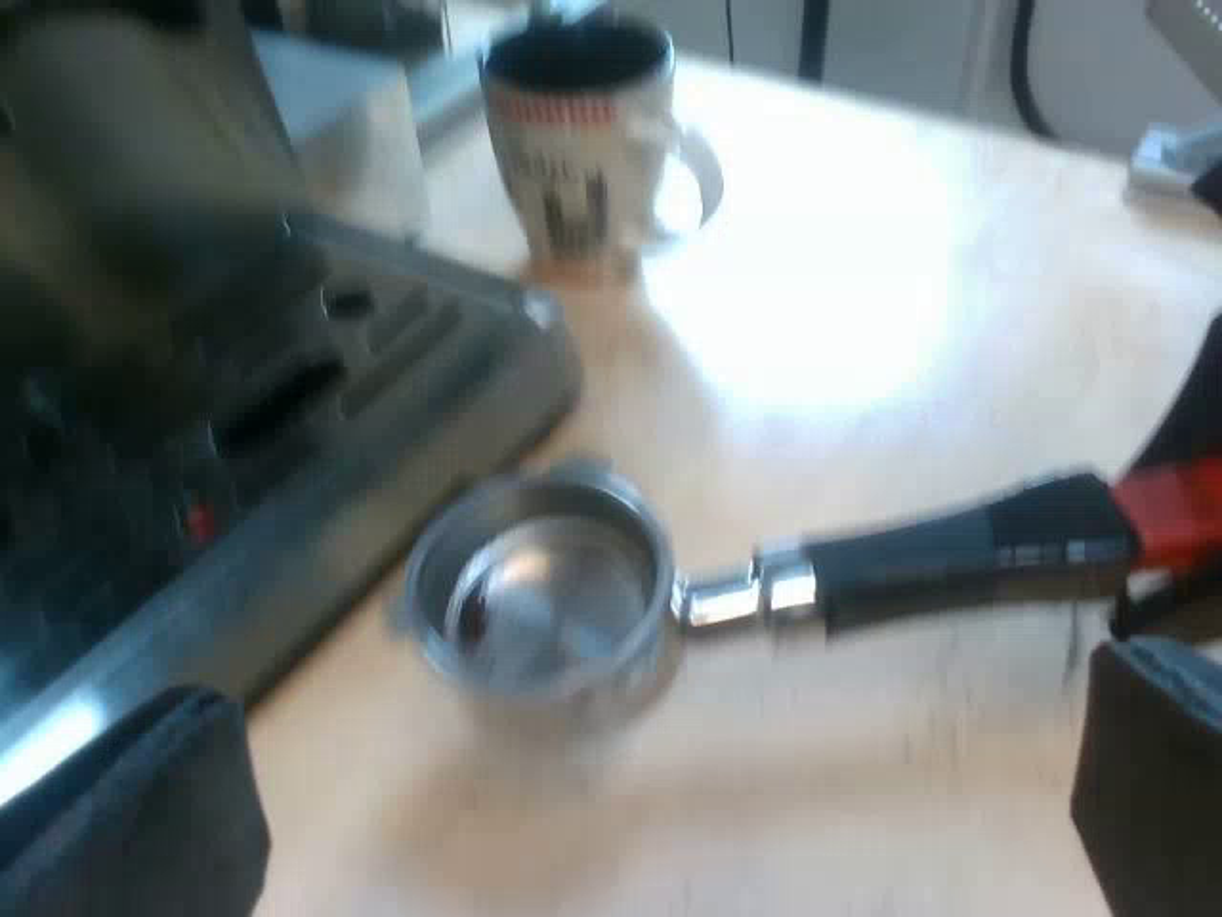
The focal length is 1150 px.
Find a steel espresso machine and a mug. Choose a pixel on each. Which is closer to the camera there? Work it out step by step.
Steel espresso machine: pixel (249, 383), depth ~ 40.1 cm
Mug: pixel (583, 128), depth ~ 46.8 cm
Depths: 40.1 < 46.8
Closer to the camera: steel espresso machine
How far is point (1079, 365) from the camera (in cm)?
48.1
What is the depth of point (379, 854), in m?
0.329
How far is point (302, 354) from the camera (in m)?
0.409
